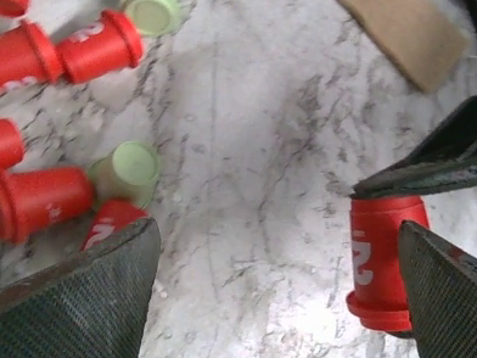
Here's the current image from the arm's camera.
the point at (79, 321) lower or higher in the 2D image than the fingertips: lower
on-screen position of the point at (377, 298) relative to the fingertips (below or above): below
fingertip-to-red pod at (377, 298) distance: 4.6 centimetres
